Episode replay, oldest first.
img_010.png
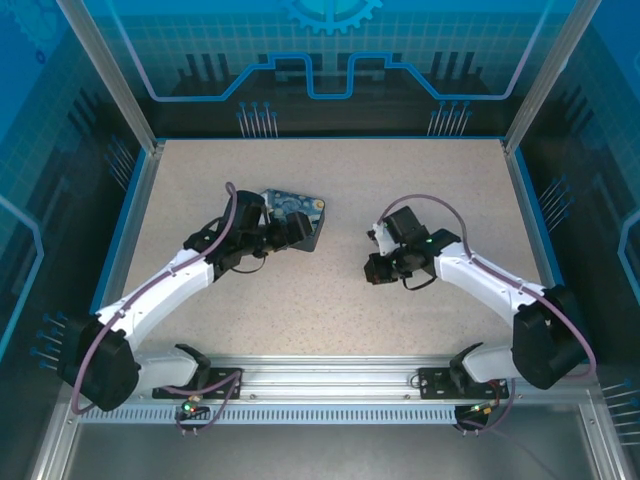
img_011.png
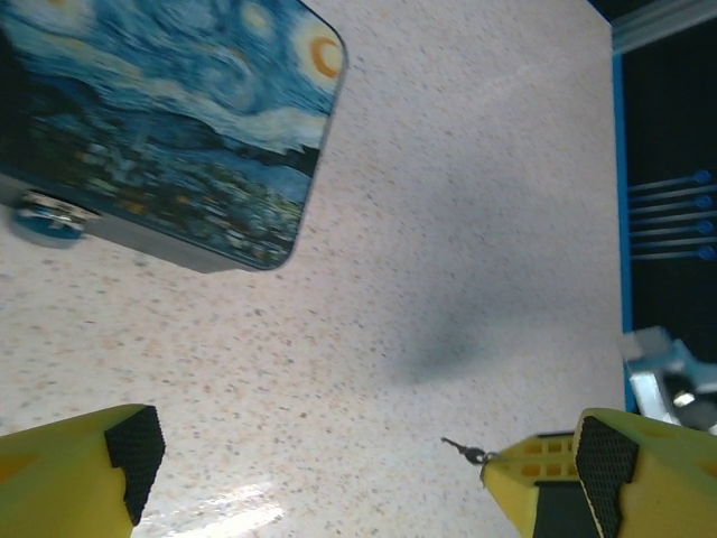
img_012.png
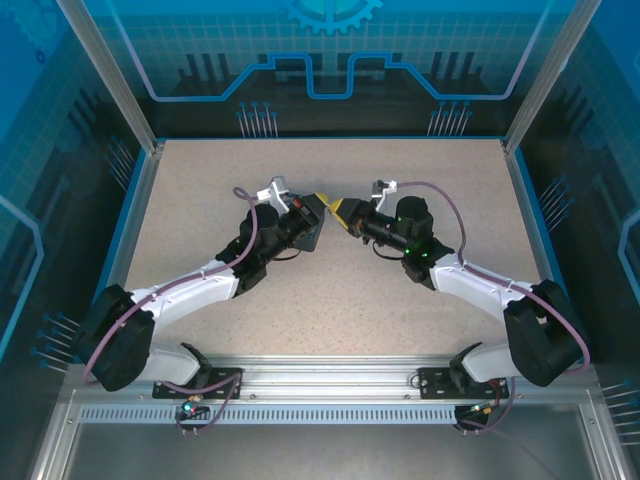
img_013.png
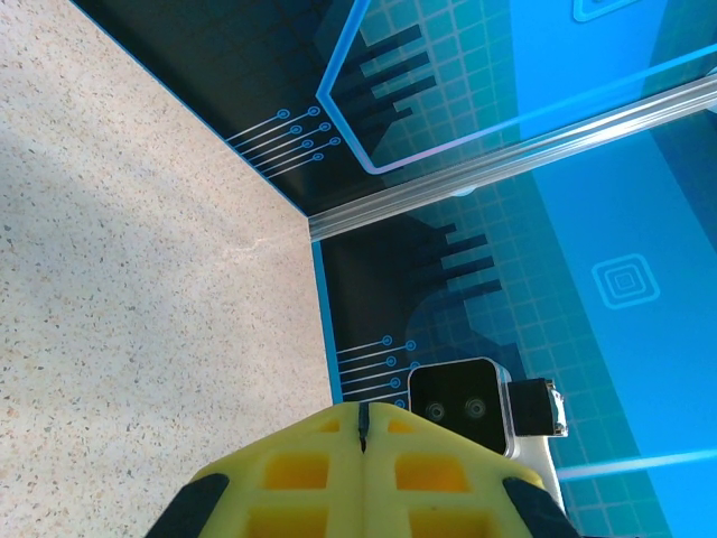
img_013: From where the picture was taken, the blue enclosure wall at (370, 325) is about 782 mm away.
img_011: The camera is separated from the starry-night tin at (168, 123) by 165 mm.
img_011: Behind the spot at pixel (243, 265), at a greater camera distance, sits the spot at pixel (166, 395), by 44 mm.
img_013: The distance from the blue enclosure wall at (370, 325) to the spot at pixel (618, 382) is 392 mm.
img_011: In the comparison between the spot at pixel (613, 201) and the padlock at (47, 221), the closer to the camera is the padlock at (47, 221).
